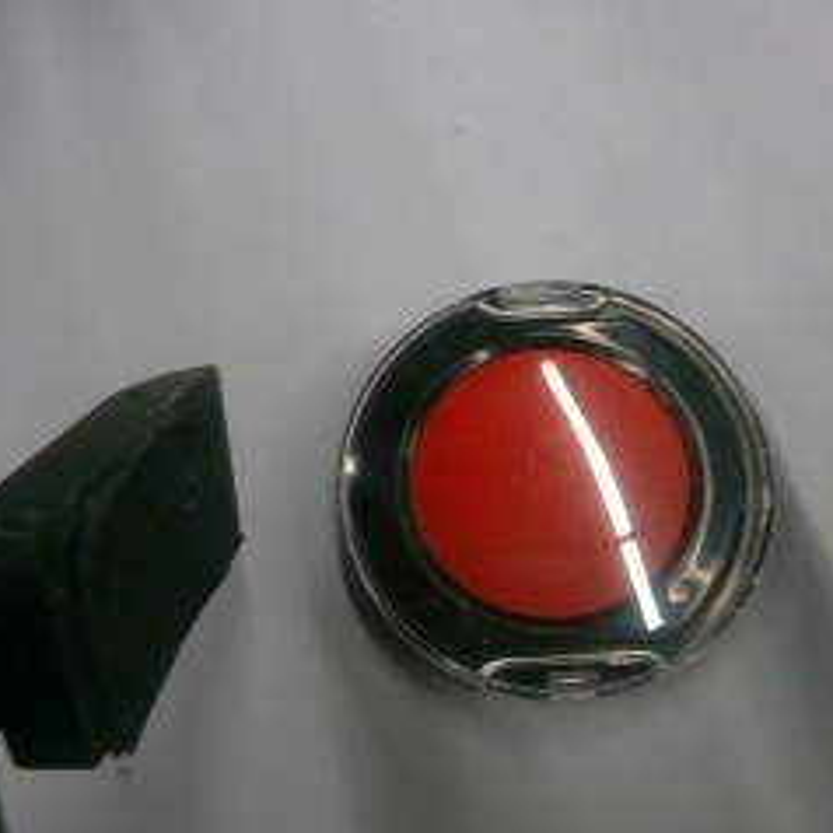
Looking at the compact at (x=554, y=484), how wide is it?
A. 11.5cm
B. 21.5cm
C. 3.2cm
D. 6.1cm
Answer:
D. 6.1cm
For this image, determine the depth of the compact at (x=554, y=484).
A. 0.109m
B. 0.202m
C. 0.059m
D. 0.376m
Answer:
A. 0.109m
